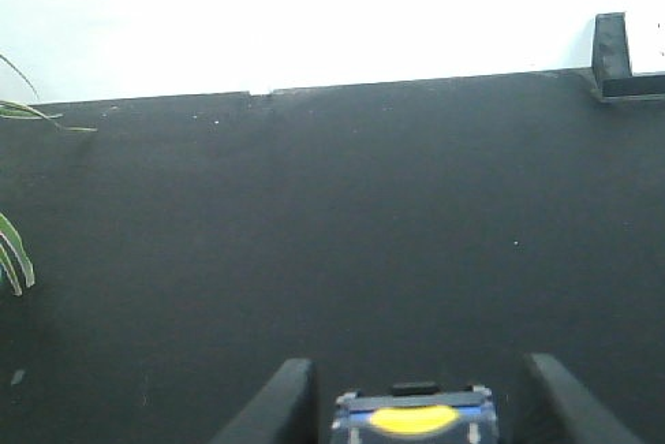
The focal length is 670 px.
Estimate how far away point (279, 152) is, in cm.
76.6
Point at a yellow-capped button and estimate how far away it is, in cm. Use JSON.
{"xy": [392, 420], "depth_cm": 10.4}
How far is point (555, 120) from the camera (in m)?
0.76
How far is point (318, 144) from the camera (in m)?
0.77
